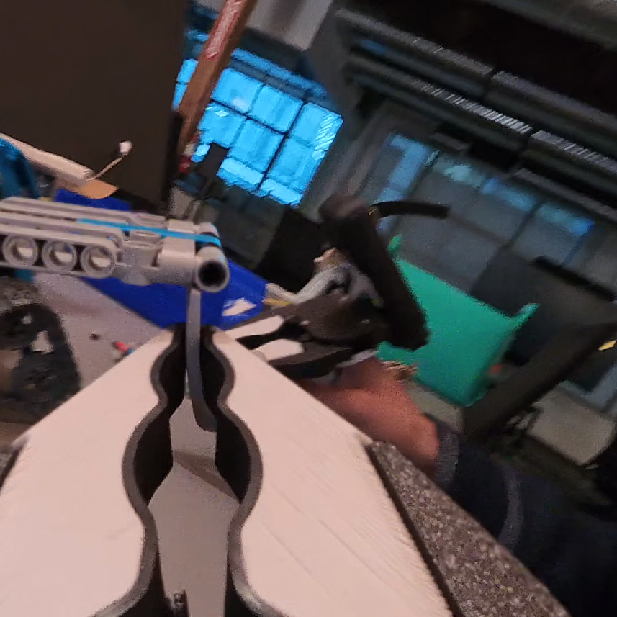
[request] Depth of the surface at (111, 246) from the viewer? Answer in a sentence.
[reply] The surface at (111, 246) sits 11.9cm from the camera.
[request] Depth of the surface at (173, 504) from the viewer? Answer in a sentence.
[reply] The surface at (173, 504) sits 35.6cm from the camera.
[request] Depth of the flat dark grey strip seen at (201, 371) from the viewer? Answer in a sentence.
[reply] The flat dark grey strip seen at (201, 371) sits 12.5cm from the camera.
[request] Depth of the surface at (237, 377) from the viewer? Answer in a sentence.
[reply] The surface at (237, 377) sits 11.2cm from the camera.
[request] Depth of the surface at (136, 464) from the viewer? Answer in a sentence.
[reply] The surface at (136, 464) sits 8.6cm from the camera.
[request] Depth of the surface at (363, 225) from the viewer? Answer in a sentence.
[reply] The surface at (363, 225) sits 39.5cm from the camera.
